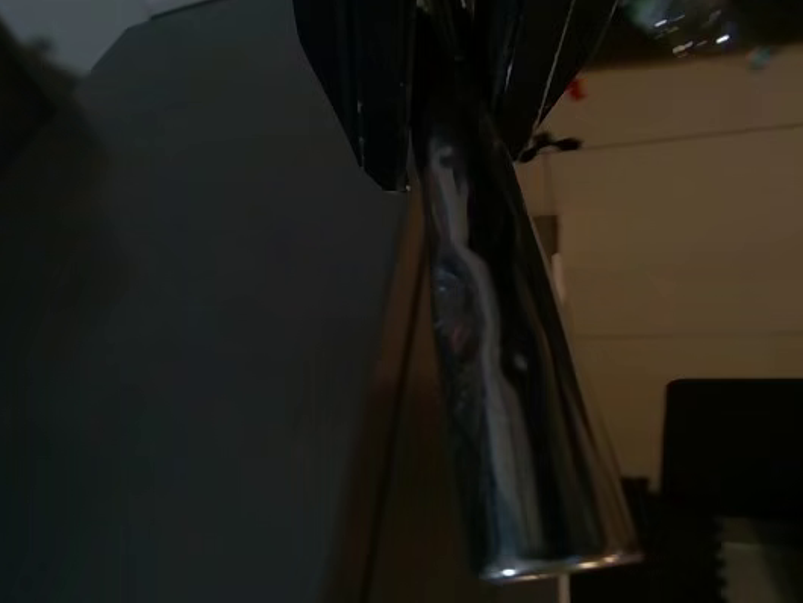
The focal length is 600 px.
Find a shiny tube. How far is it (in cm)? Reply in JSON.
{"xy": [505, 390], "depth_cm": 6.4}
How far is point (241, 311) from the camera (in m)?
0.384
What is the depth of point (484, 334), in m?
0.066
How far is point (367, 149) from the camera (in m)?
0.087
